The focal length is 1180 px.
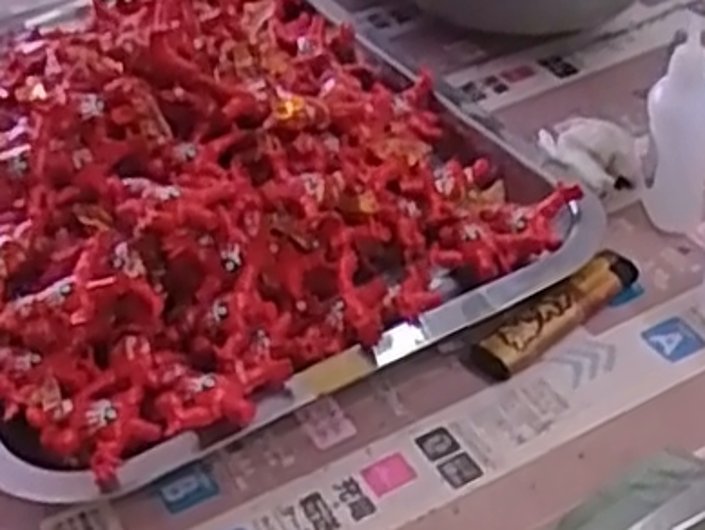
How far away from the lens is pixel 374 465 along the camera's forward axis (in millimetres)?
421

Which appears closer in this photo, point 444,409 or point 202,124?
point 444,409

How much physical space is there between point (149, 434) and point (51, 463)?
0.109 ft

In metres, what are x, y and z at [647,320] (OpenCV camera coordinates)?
(0.117, 0.022, 0.466)

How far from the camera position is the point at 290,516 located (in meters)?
0.406

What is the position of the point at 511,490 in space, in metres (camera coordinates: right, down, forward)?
(0.055, 0.078, 0.409)

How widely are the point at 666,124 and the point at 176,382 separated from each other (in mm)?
226

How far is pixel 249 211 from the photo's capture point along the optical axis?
43.9 cm

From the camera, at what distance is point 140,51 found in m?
0.483

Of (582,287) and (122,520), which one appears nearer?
(122,520)

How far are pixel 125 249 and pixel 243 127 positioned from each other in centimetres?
7.9

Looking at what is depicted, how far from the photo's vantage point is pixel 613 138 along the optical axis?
525 millimetres

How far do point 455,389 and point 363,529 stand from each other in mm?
70

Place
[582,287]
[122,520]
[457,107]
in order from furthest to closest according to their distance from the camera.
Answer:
[457,107] → [582,287] → [122,520]

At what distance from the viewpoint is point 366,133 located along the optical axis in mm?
504

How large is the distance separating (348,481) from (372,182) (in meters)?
0.127

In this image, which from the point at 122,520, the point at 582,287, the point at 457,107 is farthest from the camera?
the point at 457,107

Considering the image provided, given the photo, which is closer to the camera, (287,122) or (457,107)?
(287,122)

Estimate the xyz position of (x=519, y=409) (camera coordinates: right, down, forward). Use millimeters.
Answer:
(61, 53, 435)

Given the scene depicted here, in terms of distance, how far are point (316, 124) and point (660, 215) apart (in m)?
0.154

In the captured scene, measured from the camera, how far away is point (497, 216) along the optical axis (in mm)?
486

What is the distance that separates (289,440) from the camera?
43.0cm

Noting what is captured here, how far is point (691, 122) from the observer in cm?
47.5
